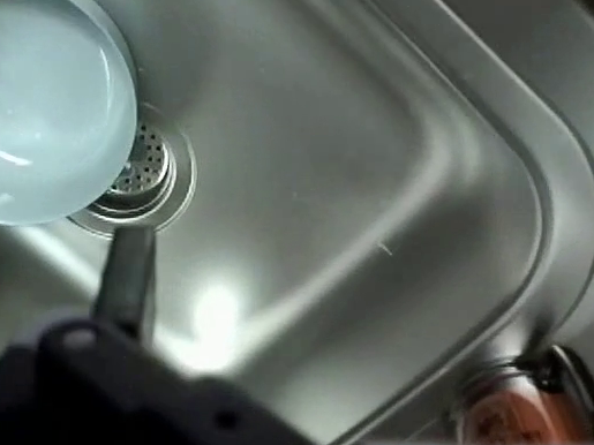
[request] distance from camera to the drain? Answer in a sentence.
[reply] The distance from the camera to the drain is 63.5 centimetres.
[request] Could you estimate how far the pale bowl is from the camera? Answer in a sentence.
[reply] From the lens, the pale bowl is about 60.3 centimetres away.
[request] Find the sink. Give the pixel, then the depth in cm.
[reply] (292, 112), 61.4 centimetres
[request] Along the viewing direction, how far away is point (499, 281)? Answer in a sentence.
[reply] As far as I can tell, point (499, 281) is 52.8 centimetres from the camera.
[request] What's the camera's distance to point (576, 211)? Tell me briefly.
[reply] The camera sees point (576, 211) at a depth of 48.2 centimetres.
